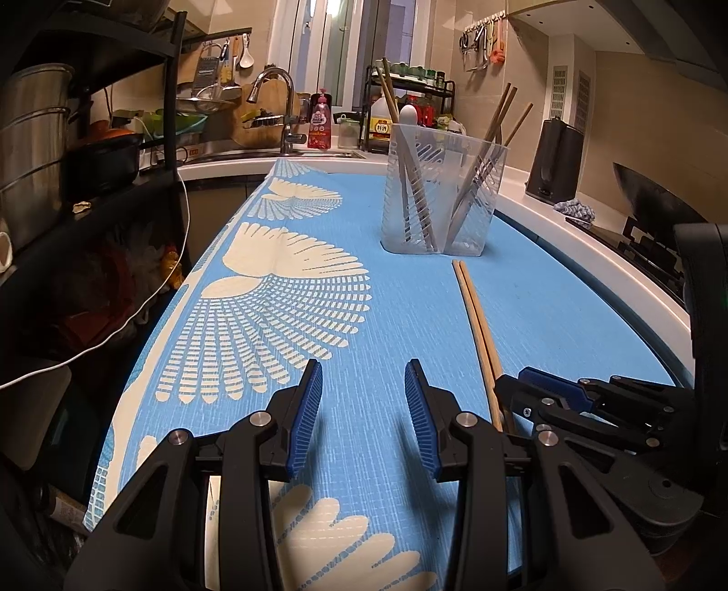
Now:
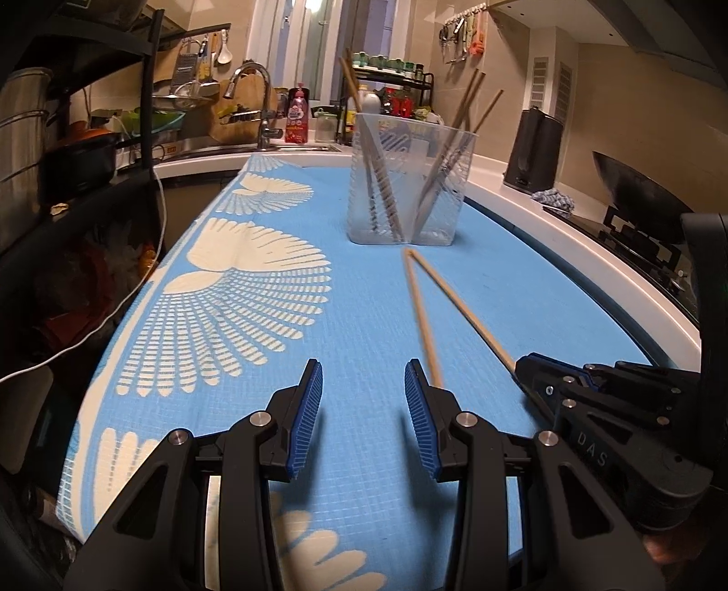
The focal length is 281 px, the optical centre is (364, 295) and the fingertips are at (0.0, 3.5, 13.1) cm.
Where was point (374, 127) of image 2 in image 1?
[411, 138]
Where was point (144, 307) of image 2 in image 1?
[181, 311]
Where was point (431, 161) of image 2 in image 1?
[464, 172]
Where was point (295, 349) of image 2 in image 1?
[343, 357]
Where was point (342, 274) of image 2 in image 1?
[381, 283]
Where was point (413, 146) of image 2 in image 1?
[447, 158]
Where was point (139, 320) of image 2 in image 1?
[177, 325]
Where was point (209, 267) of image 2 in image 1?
[246, 272]
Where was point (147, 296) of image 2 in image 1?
[183, 299]
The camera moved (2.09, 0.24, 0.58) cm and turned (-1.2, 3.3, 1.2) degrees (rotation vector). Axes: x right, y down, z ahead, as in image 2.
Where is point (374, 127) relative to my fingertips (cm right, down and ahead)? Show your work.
Same point in image 1: (411, 138)
Lens distortion: too large to triangulate
Estimated depth ≈ 26.2 cm
Right of the camera ≈ 1.0 cm
Down from the camera ≈ -18.2 cm
From the fingertips = (right, down, depth) − fingertips = (1.0, -18.2, 26.2) − (0.0, 3.5, 13.1) = (1.0, -21.7, 13.1) cm
Between the fingers? no
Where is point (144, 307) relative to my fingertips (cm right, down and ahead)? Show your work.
Same point in image 1: (181, 311)
Lens distortion: too large to triangulate
Estimated depth ≈ 17.5 cm
Right of the camera ≈ -17.8 cm
Down from the camera ≈ 0.9 cm
From the fingertips = (right, down, depth) − fingertips = (-17.8, 0.9, 17.5) − (0.0, 3.5, 13.1) = (-17.8, -2.6, 4.4) cm
Between the fingers? no
